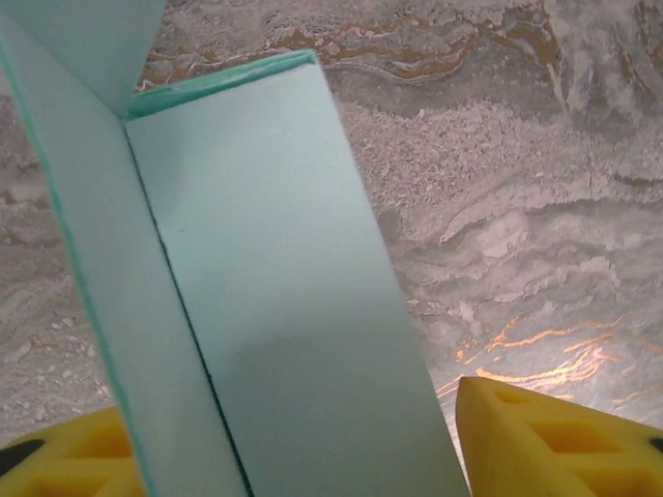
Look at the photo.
The distance from the camera to the point at <391, 334> comes out to 76 mm.
Comparing how far the point at <266, 220> and the point at <597, 307> are from the camera, the farther is the point at <597, 307>.
In the real scene, the point at <175, 34> and the paper box at <280, 311> are separated by 164 mm, point to point.
From the lens, the point at <304, 32> is about 180 mm away.
From the lens, the paper box at <280, 311> is about 75 mm away.
Measured in 3D, the distance from the point at <391, 334> to the point at <597, 307> is 147 mm.
From where the picture was taken, the point at <175, 34> is about 181 mm away.
Measured from the camera, the farther of the point at <472, 118> and the point at <520, 465> is the point at <472, 118>.
